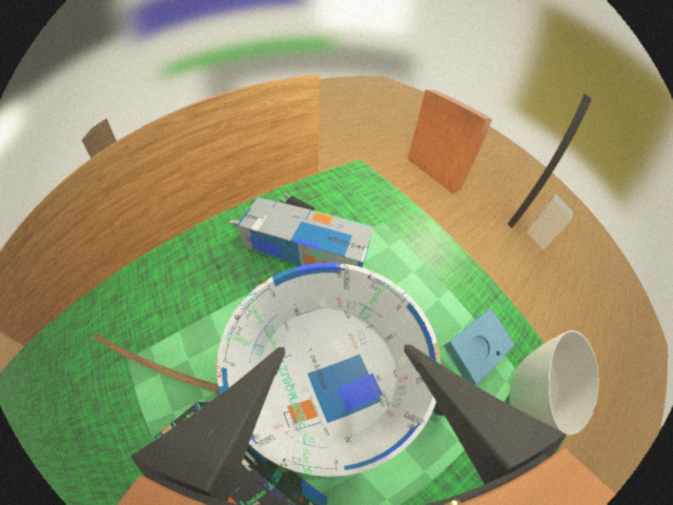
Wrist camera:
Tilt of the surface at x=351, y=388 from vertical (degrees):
90°
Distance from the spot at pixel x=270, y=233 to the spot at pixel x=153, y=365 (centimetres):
24.3 cm
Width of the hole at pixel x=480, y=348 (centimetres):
3.3 cm
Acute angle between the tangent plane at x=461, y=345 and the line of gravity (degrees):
89°
